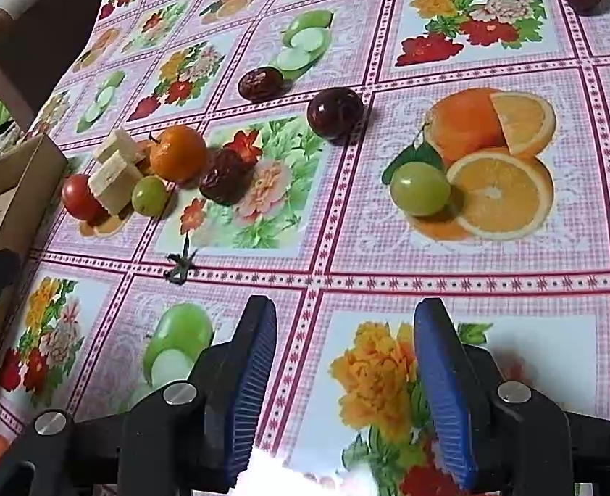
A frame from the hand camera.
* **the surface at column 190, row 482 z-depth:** 7.0cm
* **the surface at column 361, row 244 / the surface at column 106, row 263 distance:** 17.1cm
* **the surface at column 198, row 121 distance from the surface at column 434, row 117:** 17.5cm
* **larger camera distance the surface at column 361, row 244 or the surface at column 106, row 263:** the surface at column 106, row 263
